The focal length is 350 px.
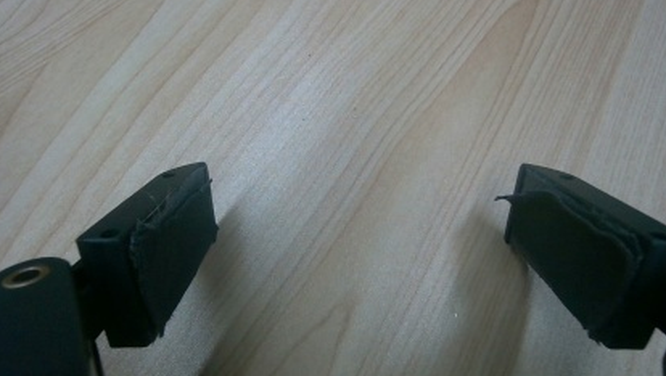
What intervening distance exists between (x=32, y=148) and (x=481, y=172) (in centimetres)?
14.4

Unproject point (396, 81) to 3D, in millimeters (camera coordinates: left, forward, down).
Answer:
(-23, 124, -38)

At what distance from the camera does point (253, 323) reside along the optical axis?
9.1 centimetres

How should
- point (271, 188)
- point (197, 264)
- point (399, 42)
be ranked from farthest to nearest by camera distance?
point (399, 42), point (271, 188), point (197, 264)

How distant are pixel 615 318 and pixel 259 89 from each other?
0.371 feet

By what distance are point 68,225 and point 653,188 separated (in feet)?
0.585

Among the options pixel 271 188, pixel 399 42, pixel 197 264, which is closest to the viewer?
pixel 197 264

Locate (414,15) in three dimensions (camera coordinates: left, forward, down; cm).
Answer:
(-3.2, 13.8, -6.9)

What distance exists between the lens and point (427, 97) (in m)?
0.121

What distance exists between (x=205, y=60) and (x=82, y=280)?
3.61 inches

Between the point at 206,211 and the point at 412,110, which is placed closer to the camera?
the point at 206,211

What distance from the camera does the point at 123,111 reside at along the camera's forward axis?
118mm

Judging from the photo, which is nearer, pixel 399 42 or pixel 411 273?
pixel 411 273

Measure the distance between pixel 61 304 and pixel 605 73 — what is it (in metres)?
0.170

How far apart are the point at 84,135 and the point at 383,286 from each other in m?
0.107

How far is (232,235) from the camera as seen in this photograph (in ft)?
0.331

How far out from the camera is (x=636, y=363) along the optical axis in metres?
0.085

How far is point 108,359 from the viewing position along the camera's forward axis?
0.086 meters

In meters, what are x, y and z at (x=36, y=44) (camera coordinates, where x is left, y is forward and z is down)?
(0.111, 0.131, -0.054)

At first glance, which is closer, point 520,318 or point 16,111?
point 520,318

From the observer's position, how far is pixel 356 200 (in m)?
0.106

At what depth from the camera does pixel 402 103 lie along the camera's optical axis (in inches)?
4.73

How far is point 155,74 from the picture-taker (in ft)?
0.409
